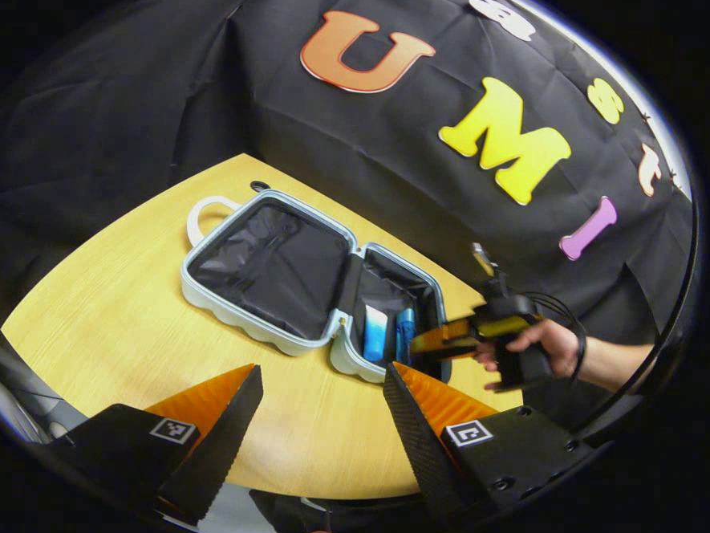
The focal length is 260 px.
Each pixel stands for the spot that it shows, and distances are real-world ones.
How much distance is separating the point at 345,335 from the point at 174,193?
429mm

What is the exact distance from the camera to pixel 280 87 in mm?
480

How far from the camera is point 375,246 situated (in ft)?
1.732

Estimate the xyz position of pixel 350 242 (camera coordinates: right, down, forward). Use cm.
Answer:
(-0.9, -5.4, 49.6)

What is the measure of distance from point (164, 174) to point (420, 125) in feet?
2.383

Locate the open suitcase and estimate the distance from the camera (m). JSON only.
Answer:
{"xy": [301, 280], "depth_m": 0.380}

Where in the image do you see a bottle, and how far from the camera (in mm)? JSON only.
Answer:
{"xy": [406, 328], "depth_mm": 475}

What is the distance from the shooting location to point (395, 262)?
0.544 m

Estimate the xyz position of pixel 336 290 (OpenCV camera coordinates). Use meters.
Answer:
(-0.028, 0.043, 0.392)

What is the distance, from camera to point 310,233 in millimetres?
476

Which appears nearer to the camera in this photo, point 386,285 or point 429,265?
point 386,285

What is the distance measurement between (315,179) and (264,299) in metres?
0.479

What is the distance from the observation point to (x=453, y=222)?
71.1cm

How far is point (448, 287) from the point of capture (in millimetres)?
761

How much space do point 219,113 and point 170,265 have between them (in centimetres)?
53.8

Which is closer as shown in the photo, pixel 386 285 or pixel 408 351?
pixel 408 351

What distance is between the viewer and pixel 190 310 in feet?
0.898

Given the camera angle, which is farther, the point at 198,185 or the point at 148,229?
the point at 198,185

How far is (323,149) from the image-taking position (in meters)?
0.603

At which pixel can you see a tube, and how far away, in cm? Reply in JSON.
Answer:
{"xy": [375, 343], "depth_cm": 38.9}
